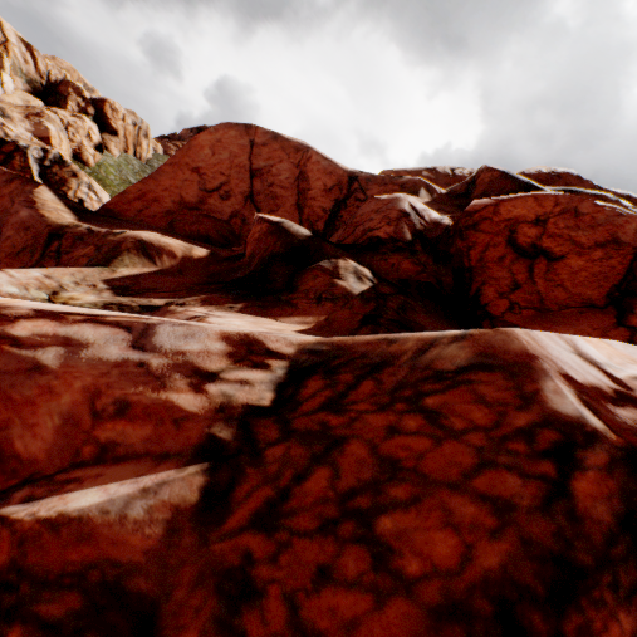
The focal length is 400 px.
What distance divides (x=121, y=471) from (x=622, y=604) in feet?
13.7

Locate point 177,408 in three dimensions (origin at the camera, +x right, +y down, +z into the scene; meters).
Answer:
(-1.51, 0.96, 4.36)

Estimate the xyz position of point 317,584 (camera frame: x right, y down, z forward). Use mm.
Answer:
(-10, 1934, 3042)

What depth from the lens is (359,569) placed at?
3010 mm

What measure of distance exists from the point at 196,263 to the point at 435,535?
1507 cm

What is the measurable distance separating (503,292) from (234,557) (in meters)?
12.1

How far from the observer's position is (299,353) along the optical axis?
5631mm

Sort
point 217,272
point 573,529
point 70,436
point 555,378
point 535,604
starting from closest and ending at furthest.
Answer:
point 535,604 < point 573,529 < point 555,378 < point 70,436 < point 217,272

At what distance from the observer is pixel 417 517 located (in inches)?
123

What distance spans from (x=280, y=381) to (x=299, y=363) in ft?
1.34

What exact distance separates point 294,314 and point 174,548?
8096 mm

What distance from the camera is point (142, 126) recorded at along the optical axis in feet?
184

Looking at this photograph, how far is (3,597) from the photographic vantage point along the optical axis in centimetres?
308

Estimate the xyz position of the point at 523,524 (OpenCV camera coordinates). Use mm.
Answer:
(1451, 1452, 2934)

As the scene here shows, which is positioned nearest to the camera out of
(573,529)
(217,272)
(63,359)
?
(573,529)

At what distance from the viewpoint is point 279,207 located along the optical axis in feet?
82.1

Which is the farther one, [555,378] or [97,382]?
[97,382]

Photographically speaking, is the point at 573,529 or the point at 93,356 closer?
the point at 573,529

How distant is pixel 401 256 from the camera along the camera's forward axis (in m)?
15.8

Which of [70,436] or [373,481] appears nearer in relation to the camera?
[373,481]

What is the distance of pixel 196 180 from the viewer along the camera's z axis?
1042 inches

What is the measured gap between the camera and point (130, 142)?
5374 cm

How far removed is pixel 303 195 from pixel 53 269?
15.6m
